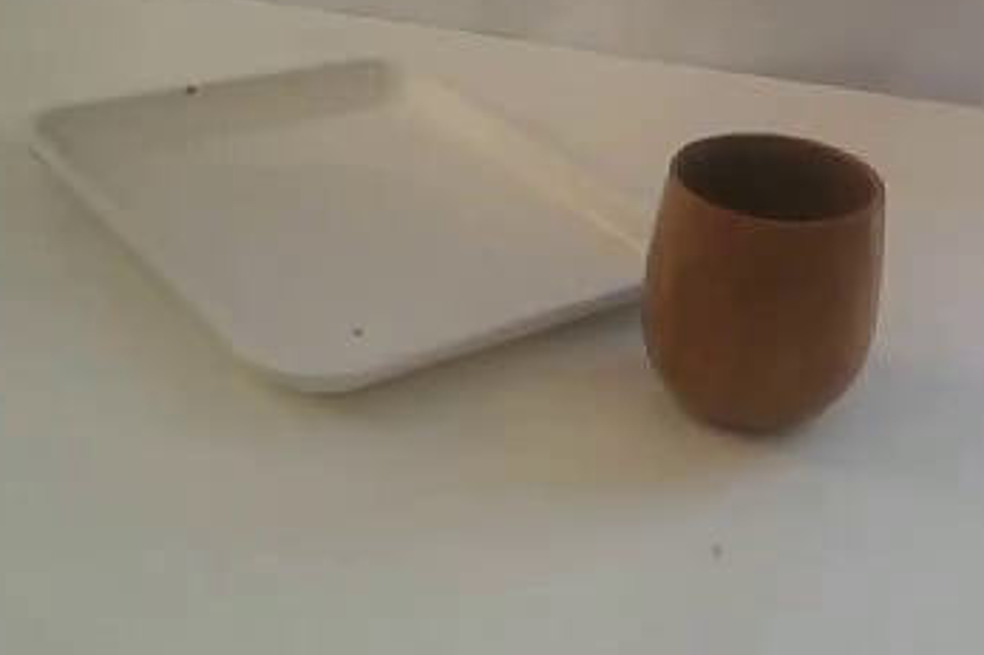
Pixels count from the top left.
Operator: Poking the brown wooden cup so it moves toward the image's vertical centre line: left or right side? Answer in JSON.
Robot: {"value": "right"}
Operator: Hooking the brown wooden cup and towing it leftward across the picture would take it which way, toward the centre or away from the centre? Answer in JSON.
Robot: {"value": "toward the centre"}
